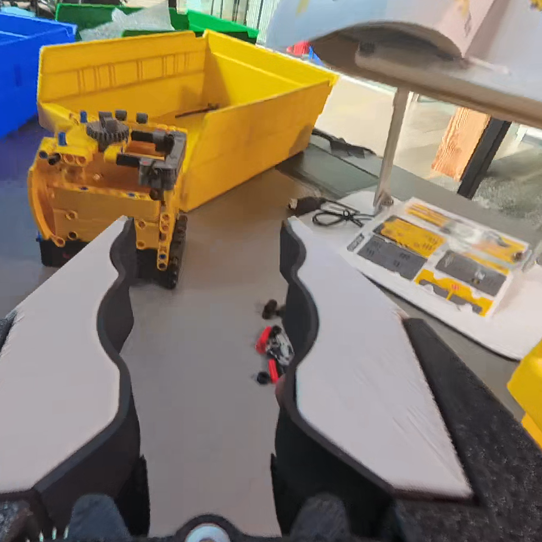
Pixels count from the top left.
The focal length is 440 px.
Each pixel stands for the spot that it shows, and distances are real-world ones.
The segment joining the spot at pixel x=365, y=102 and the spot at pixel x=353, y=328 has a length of 397.9 cm.
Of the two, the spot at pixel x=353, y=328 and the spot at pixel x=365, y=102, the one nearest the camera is the spot at pixel x=353, y=328.
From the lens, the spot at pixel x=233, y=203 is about 45.9 cm away.
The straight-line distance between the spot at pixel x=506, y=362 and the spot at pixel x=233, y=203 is 27.3 cm.
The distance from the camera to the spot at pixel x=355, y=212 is 46.9 cm.
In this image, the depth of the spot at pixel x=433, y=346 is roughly 9.1 cm.
